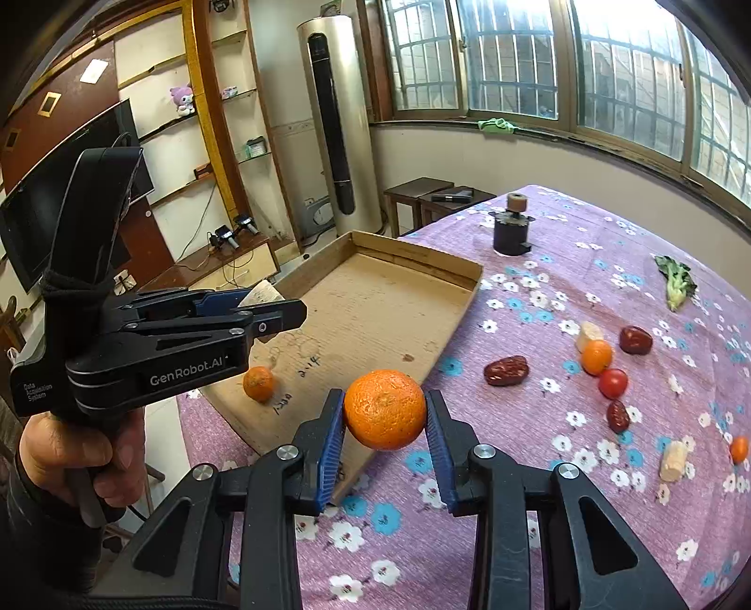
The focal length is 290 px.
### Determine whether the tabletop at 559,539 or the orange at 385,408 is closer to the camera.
The tabletop.

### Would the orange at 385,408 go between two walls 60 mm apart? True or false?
True.

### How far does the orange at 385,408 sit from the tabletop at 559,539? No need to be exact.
Approx. 3 in.

